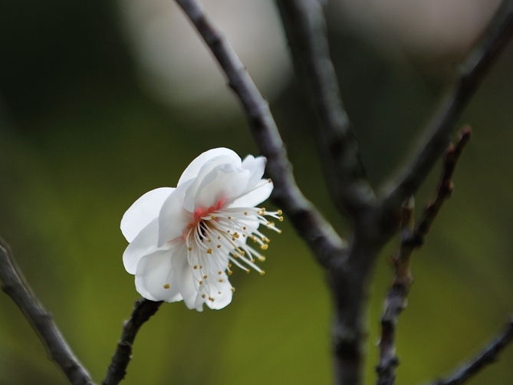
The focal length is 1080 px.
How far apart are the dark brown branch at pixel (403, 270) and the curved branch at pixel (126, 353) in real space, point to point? 41 mm.
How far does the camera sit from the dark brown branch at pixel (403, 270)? 154 mm.
